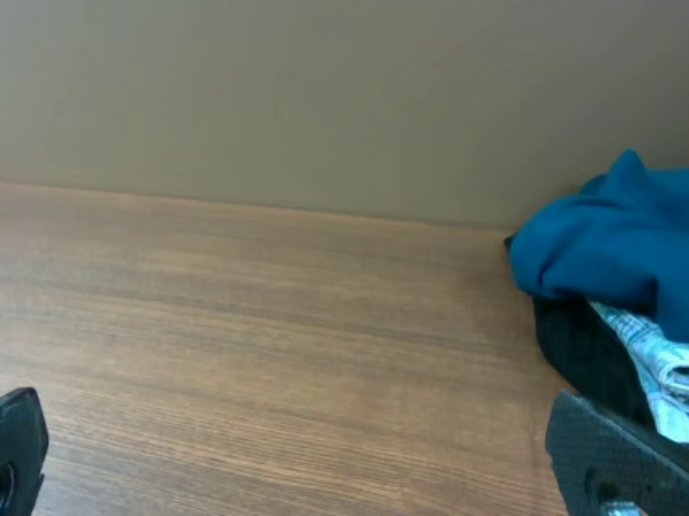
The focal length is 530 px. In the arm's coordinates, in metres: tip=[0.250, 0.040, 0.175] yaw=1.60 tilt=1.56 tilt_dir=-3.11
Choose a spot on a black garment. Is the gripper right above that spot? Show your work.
Black garment: pixel (580, 345)
Spot straight below the gripper: below the picture
Gap right in the picture ≈ 0.196 m
Gap up in the picture ≈ 0.231 m
Picture right, in the arm's axes = (cos(yaw), sin(yaw)) = (cos(1.60), sin(1.60)) = (-0.029, 1.000)
Picture up, in the arm's axes = (-sin(yaw), cos(yaw)) = (-1.000, -0.029)
Move = gap right · picture right + gap up · picture up = 0.196 · (-0.029, 1.000) + 0.231 · (-1.000, -0.029) = (-0.237, 0.189) m
Target = tip + move = (0.250, 0.040) + (-0.237, 0.189) = (0.013, 0.229) m
Length of the move = √((-0.237)² + 0.189²) = 0.303 m
Lined up (within 0.02 m)? 0.303 ≥ 0.02, so no
